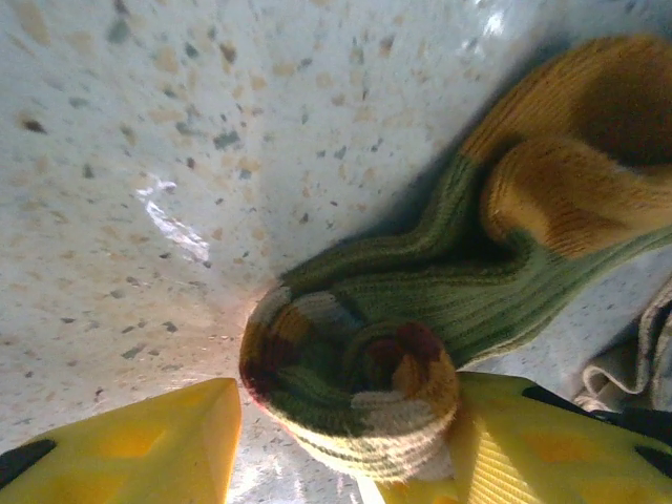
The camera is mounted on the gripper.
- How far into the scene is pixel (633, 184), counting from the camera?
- 3.1 inches
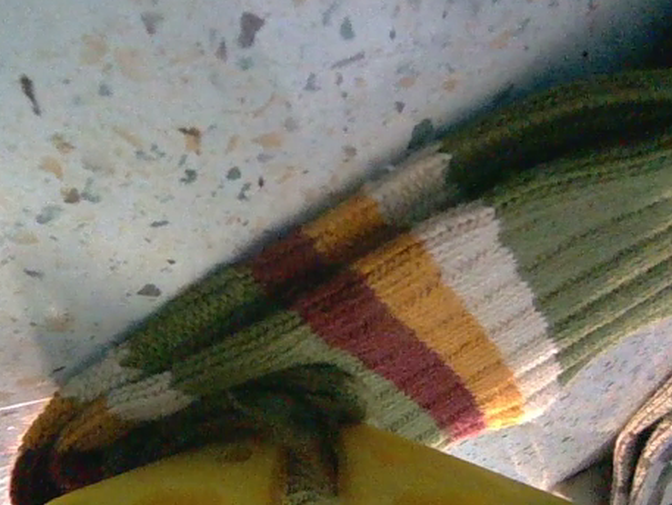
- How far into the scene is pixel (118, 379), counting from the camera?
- 3.0 inches
